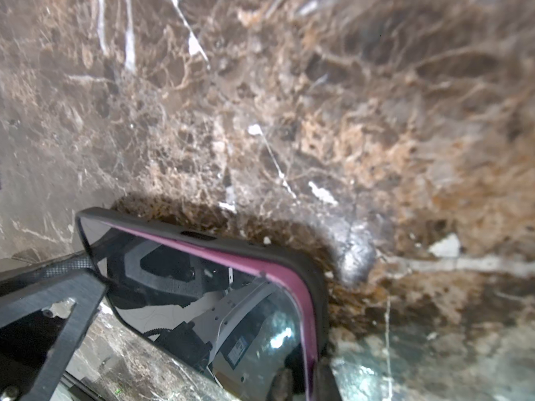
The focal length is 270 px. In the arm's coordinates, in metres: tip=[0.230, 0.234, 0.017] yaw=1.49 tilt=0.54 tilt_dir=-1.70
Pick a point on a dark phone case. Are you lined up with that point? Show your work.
Dark phone case: at (320, 303)
Going straight down, the gripper lands at: (301, 378)
Offset right in the image ~ 0.003 m
Offset up in the image ~ 0.027 m
Image right, in the arm's axes = (cos(yaw), sin(yaw)) = (cos(1.49), sin(1.49)) = (0.081, 0.997)
Image up, in the arm's axes = (-sin(yaw), cos(yaw)) = (-0.997, 0.081)
Move = offset right * image right + offset up * image up = 0.003 * (0.081, 0.997) + 0.027 * (-0.997, 0.081) = (-0.027, 0.005) m
Target = tip + move = (0.230, 0.234) + (-0.027, 0.005) = (0.203, 0.239) m
Length of the move = sqrt((-0.027)**2 + 0.005**2) = 0.027 m
Lined up (within 0.02 m)? 0.027 >= 0.02, so no
